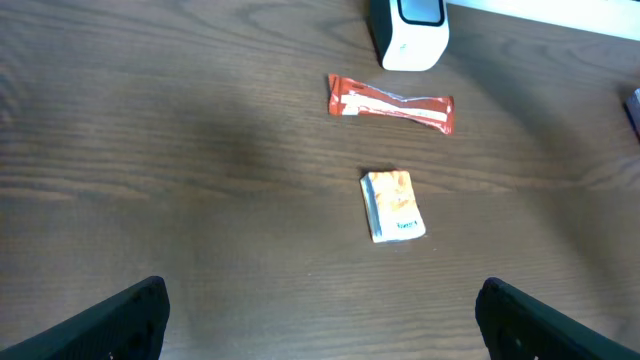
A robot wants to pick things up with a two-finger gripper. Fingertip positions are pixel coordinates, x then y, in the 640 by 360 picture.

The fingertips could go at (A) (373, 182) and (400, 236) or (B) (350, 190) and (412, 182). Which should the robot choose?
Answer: B

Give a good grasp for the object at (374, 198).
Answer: [[349, 210], [421, 208]]

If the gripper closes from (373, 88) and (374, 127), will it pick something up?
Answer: Yes

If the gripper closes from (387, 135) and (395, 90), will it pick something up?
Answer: Yes

